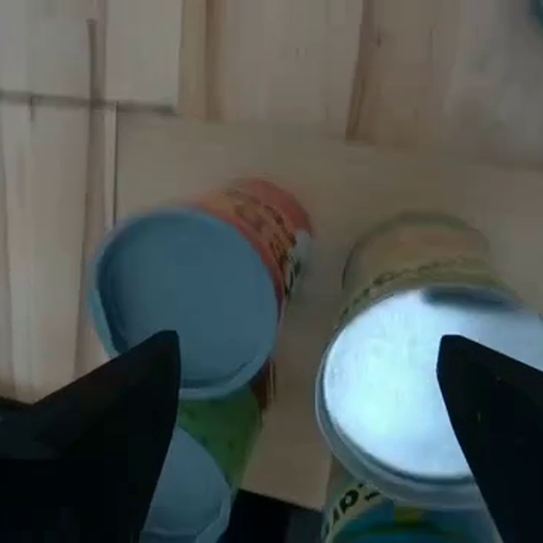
**are the fingers sitting to the right of the red fruit can at (190, 303)? Write 1 for yes and 0 for no.**
1

**quick one: does the shiny lid at (388, 380) move right or left to get to the red fruit can at (190, 303)?**
left

**As seen in this image, should the gripper go up or down to move away from the shiny lid at (388, 380)?**
up

